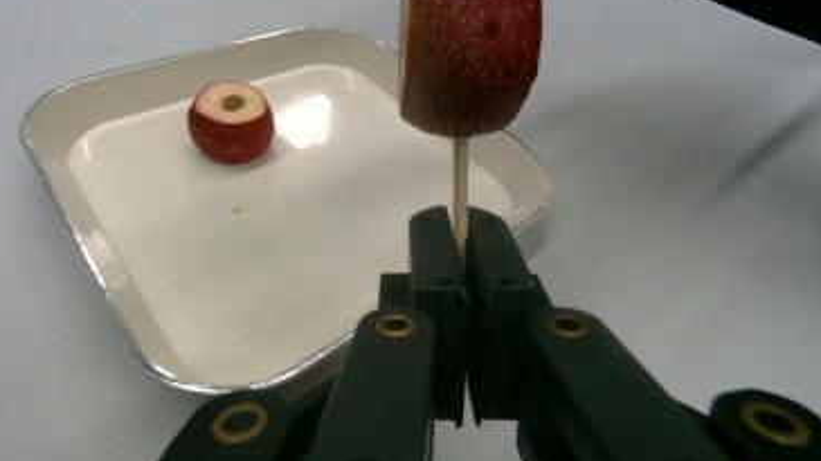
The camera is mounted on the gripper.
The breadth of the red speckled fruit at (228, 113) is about 3.0 centimeters.
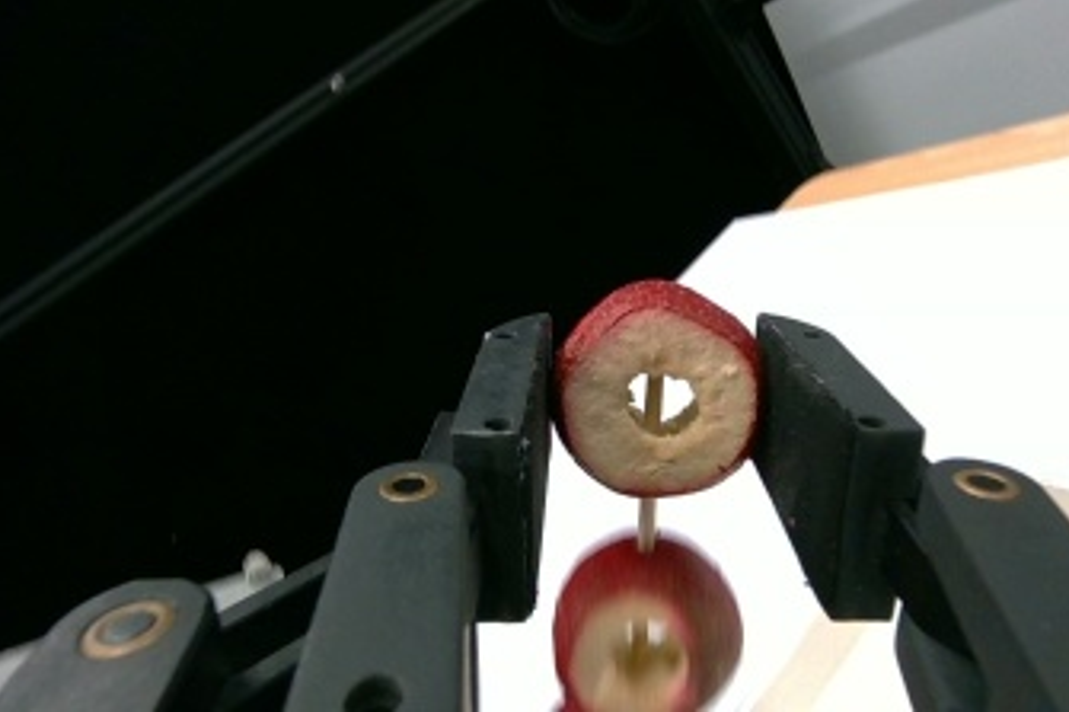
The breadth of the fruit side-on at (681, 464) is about 2.7 centimeters.
